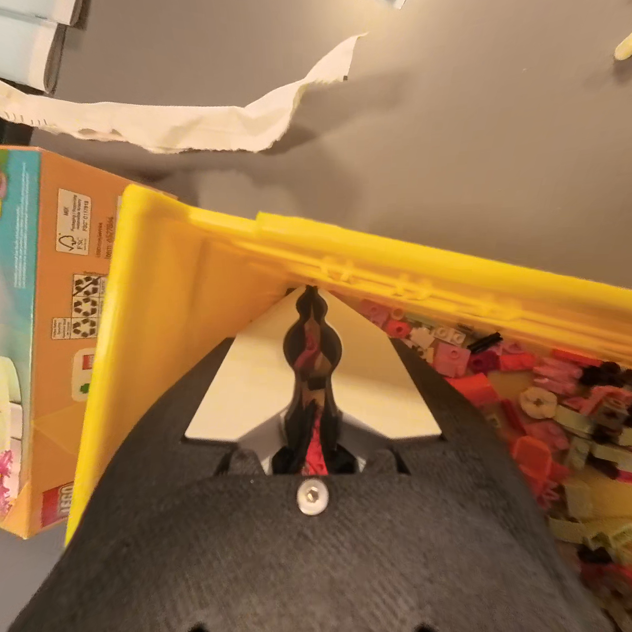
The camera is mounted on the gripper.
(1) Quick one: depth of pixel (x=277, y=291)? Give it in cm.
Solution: 14.8 cm.
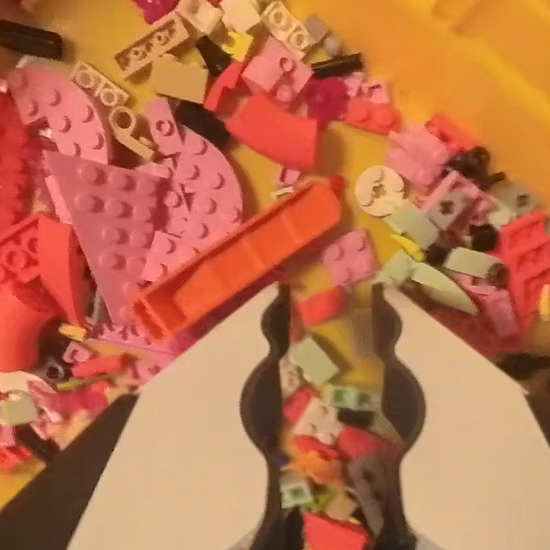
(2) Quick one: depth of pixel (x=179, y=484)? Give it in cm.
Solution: 7.6 cm.
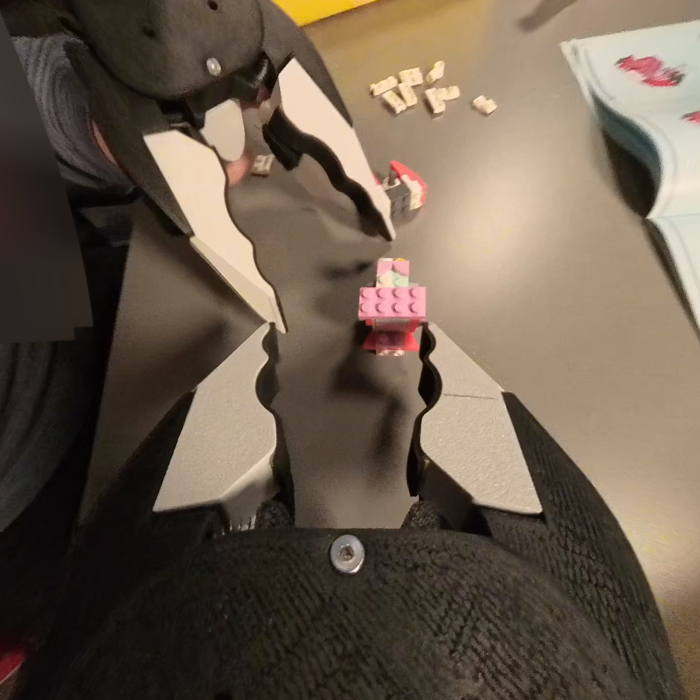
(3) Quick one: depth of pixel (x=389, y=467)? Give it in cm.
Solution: 15.2 cm.
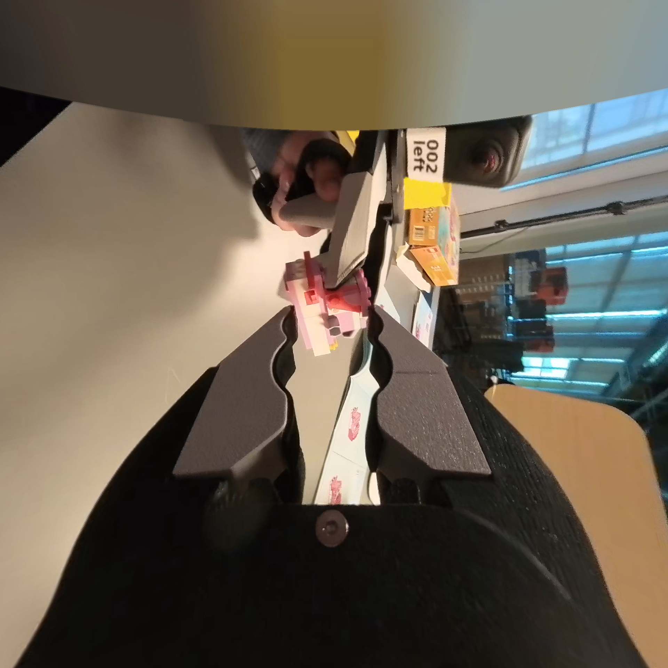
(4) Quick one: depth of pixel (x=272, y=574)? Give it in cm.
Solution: 4.5 cm.
